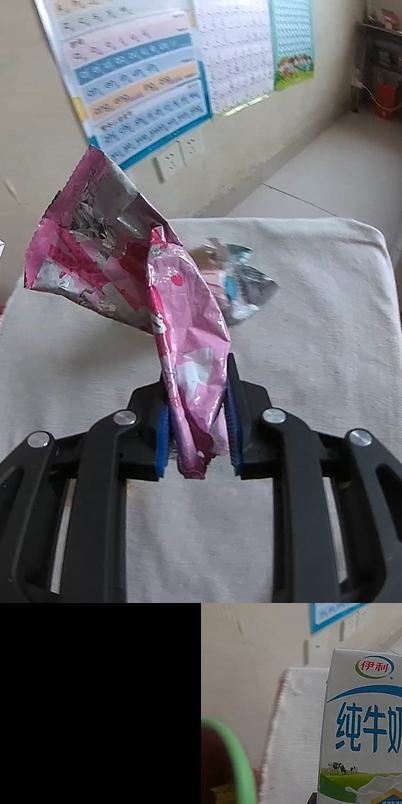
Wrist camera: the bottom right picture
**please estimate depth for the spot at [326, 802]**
It's roughly 0.082 m from the lens.

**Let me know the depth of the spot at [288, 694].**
Estimated at 0.339 m.

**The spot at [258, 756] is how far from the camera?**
Around 0.623 m.

